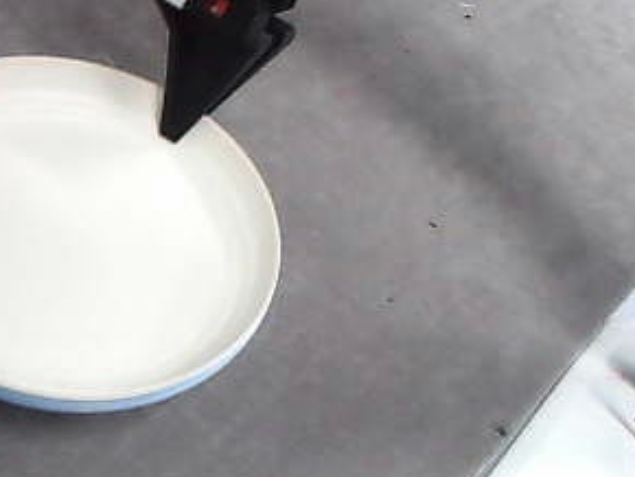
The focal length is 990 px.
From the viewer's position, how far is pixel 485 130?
0.76 metres

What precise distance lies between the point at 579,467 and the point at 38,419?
0.30 m

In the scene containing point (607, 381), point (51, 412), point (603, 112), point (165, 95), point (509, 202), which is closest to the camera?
point (51, 412)

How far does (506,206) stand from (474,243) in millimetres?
52

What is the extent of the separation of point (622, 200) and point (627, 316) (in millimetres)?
119

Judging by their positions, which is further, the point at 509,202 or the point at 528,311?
the point at 509,202

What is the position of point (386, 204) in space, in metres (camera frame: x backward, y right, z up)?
(-0.671, 0.046, 0.022)

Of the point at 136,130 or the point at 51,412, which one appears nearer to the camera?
the point at 51,412

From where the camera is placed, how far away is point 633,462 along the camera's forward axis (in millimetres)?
577

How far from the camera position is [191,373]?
0.49 m

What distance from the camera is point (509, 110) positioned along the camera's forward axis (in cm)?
78.5

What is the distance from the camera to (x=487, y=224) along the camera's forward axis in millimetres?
690

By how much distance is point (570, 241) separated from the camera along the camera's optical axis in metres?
0.70

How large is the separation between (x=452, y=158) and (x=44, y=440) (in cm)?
37.3

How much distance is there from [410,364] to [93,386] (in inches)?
7.57

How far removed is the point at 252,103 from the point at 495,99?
20.4 cm

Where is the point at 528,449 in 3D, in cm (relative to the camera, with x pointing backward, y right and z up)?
(-56.3, 12.1, -12.1)

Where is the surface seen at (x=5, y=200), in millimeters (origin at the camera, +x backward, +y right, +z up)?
(-534, -167, 20)

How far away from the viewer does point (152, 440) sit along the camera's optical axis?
493 mm

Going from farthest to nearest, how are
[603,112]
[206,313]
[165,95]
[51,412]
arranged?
1. [603,112]
2. [165,95]
3. [206,313]
4. [51,412]

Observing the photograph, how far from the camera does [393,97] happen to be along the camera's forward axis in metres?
0.75

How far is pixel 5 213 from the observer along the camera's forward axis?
0.53 m

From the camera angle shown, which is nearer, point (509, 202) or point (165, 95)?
point (165, 95)
